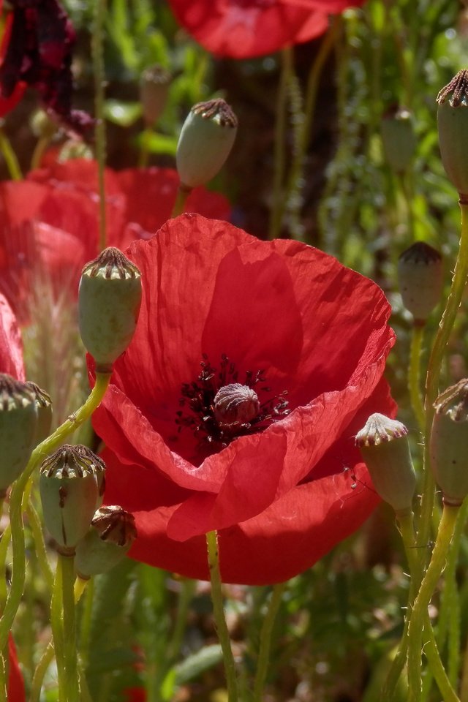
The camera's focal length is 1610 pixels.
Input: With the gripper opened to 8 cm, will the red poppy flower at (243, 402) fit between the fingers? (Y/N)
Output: Y.
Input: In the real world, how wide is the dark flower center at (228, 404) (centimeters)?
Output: ~1.9 cm.
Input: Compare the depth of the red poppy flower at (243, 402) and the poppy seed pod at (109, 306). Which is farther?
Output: The red poppy flower.
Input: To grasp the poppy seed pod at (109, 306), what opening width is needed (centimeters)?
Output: ~0.9 cm.
